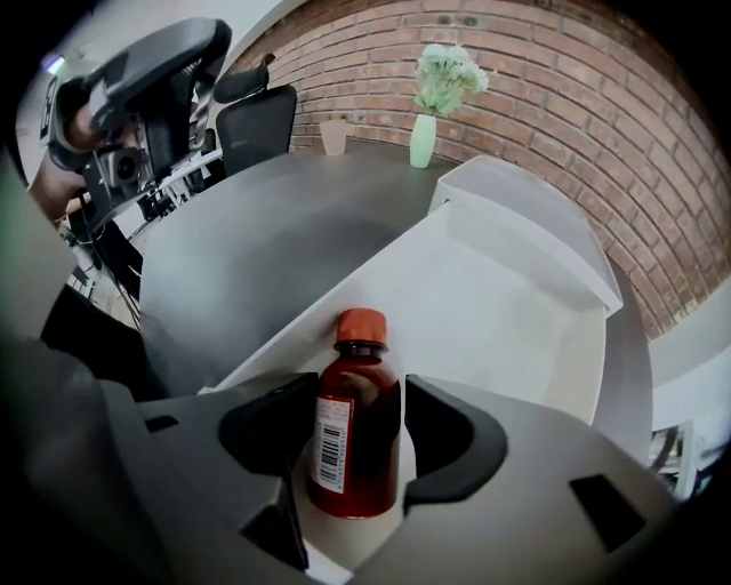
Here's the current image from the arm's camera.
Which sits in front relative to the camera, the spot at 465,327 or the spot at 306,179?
the spot at 465,327
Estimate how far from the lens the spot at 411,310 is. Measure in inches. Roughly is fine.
6in
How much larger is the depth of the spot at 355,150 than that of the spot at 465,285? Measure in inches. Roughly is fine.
13in
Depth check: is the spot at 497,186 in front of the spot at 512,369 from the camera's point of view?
no
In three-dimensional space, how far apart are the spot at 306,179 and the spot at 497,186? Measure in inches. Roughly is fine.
14in
